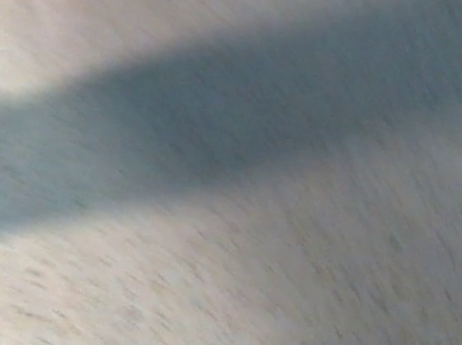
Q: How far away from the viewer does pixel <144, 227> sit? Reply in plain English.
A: 0.339 m or so.
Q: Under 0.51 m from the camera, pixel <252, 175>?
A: yes
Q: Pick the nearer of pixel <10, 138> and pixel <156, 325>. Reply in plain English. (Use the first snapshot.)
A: Going with pixel <156, 325>.
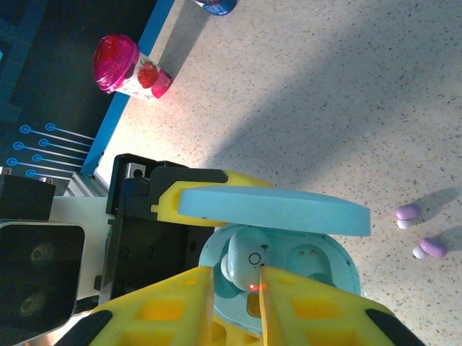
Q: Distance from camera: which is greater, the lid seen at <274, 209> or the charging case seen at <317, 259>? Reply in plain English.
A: Probably the charging case.
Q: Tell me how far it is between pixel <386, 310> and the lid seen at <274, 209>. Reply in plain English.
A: Estimated: 0.033 m.
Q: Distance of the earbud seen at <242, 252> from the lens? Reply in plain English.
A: Somewhere near 0.099 m.
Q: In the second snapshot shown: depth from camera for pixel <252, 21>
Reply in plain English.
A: I'd say 0.440 m.
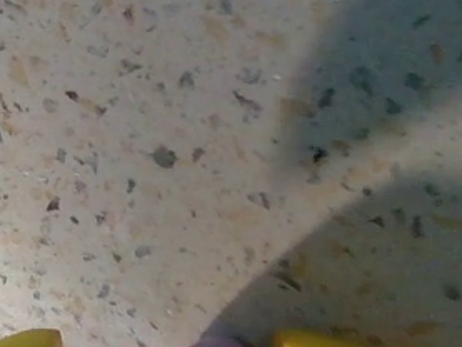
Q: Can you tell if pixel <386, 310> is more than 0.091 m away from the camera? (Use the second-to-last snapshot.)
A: no
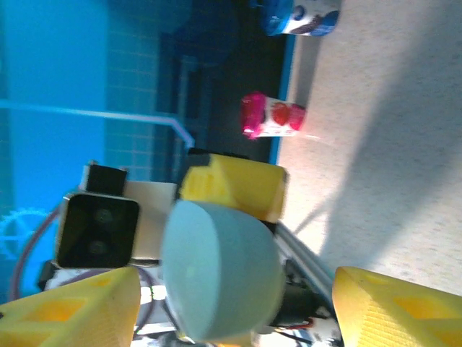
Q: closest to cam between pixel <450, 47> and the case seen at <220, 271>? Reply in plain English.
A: The case seen at <220, 271> is nearer the lens.
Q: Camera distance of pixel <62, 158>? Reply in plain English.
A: About 0.643 m.
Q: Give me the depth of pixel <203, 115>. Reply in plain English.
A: Close to 0.691 m.
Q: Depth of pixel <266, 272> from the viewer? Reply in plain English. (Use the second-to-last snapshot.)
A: Depth: 0.095 m.
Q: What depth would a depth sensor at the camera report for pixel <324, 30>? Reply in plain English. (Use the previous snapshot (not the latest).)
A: Depth: 0.081 m.
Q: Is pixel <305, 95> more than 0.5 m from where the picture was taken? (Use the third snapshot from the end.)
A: no
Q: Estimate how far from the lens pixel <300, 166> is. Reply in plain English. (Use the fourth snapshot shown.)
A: That's 0.566 m.
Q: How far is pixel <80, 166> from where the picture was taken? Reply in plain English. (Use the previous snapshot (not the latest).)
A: It's about 0.100 m away.
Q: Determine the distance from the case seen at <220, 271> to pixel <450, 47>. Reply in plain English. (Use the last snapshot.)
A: It comes to 0.333 m.
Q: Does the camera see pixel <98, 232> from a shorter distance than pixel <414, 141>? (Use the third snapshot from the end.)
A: yes
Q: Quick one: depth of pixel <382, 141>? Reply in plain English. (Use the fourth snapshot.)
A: It's roughly 0.356 m from the lens.
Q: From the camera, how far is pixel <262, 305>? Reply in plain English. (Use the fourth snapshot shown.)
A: Estimated at 0.083 m.
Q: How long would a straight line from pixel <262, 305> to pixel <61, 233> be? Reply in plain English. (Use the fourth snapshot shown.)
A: Somewhere around 0.120 m.
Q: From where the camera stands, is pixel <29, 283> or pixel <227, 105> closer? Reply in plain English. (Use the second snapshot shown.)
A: Should be pixel <29, 283>.
